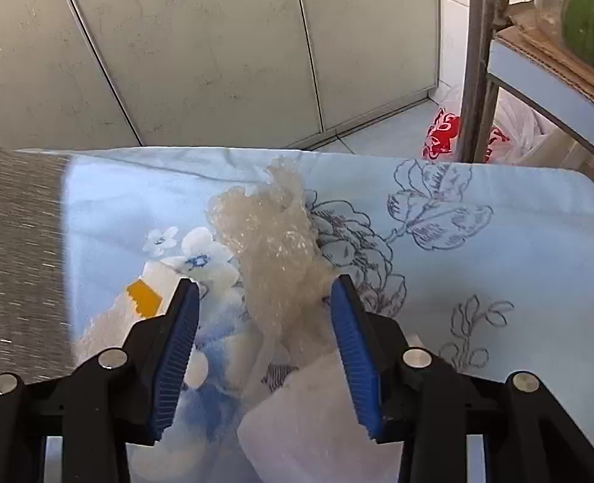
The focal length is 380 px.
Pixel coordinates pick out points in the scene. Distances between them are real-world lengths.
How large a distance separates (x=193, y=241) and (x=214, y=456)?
4.88 inches

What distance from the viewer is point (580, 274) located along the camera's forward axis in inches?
5.91

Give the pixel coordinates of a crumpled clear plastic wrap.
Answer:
(275, 251)

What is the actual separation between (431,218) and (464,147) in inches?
9.93

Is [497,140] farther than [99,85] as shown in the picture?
Yes

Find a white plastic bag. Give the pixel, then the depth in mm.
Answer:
(312, 436), 110 mm

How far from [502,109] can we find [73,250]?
774mm

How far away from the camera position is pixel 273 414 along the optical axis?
4.92 inches

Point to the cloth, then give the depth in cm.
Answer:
[510, 251], 16.5 cm

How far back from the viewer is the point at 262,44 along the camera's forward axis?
0.659 meters

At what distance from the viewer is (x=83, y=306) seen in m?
0.205

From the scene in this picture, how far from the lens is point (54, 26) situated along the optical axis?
0.456 meters

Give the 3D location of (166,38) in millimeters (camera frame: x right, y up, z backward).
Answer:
(-226, 351, -569)

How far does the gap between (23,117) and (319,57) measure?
611 millimetres

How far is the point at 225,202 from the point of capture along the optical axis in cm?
19.4

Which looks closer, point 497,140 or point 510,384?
point 510,384

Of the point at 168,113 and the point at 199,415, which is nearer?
the point at 199,415

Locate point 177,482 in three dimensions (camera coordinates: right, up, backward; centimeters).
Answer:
(-5.1, -11.3, -14.4)

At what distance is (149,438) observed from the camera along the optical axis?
2.57 inches

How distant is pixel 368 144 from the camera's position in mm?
943
